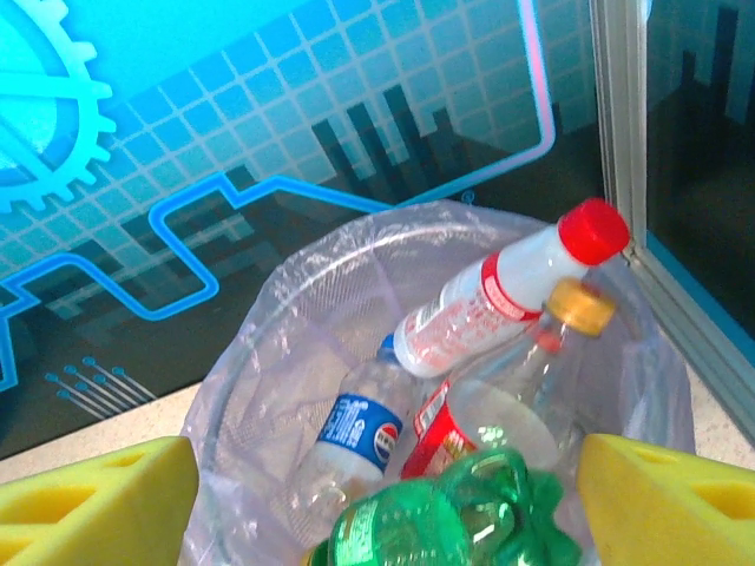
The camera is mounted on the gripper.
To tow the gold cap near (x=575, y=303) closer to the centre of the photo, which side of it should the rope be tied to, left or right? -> left
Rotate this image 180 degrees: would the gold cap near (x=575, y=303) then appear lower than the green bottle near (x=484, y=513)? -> yes
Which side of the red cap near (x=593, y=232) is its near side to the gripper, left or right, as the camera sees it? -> left
